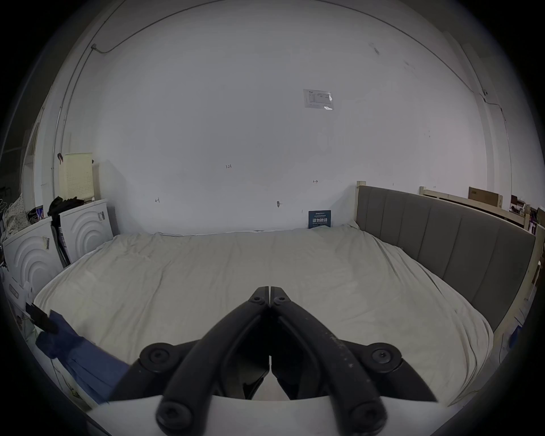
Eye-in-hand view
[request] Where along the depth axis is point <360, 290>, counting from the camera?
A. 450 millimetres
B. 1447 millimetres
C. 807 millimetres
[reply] A. 450 millimetres
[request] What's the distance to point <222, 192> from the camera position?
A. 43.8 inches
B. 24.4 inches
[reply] A. 43.8 inches
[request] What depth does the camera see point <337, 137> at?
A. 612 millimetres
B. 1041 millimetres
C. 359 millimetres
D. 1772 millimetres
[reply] B. 1041 millimetres
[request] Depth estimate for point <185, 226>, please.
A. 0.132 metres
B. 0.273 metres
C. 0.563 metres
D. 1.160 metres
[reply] D. 1.160 metres
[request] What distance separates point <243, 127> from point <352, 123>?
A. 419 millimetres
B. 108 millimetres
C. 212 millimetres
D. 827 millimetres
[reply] D. 827 millimetres
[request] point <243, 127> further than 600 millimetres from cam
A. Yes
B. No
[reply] A. Yes
